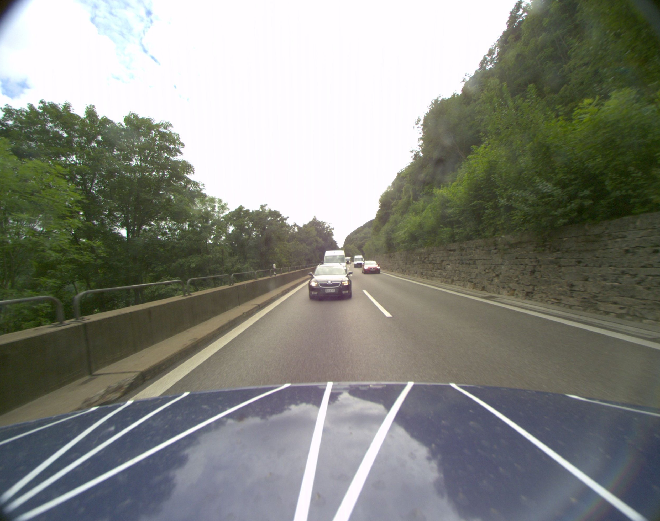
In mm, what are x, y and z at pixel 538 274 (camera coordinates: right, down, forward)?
(6346, 426, 7247)

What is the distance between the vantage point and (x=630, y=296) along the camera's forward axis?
494 cm

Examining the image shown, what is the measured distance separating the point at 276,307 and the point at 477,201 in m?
9.72

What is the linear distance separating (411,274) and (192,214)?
18272 millimetres

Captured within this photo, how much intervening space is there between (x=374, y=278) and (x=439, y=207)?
27.7 ft

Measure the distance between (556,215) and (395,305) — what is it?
17.5 ft

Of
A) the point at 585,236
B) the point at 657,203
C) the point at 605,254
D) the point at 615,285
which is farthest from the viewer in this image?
the point at 585,236

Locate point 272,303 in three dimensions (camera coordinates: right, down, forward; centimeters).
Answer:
(-234, 175, 961)

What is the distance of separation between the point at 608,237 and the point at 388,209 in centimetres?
7125

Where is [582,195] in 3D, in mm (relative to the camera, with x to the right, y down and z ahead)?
(6498, -1664, 6157)

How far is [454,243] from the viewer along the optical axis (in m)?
13.9

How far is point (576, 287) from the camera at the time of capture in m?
6.02

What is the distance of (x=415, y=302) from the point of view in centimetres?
897

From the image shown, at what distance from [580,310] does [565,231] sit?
7.47 feet

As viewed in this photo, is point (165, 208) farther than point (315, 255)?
No

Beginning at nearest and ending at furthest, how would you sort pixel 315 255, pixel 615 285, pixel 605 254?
1. pixel 615 285
2. pixel 605 254
3. pixel 315 255

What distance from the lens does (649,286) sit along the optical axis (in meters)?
4.66

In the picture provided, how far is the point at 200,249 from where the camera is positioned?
16156mm

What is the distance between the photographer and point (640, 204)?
5446mm

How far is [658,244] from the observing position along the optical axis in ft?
15.5

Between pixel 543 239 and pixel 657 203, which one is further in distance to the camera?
pixel 543 239

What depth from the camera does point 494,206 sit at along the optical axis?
10.1 meters

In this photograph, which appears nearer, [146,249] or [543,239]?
[543,239]
